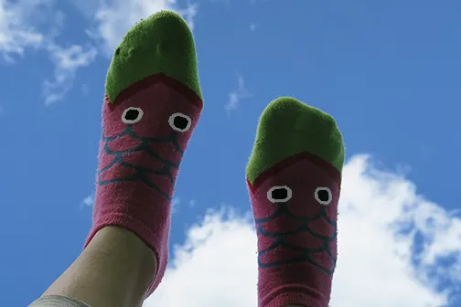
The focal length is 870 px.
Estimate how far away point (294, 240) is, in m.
0.74
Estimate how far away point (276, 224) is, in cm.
74.8
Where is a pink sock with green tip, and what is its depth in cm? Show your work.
Position in the image: (145, 132)
Edges: (148, 293), (165, 11)
Span in pixels = sqrt((165 - 148)^2 + (293 - 11)^2) = 283 px
Physical span: about 23.0 cm
Distance = focal length * physical span / span in pixels = 870 * 23.0 / 283 = 70.7 cm
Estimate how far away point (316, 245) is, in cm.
73.9
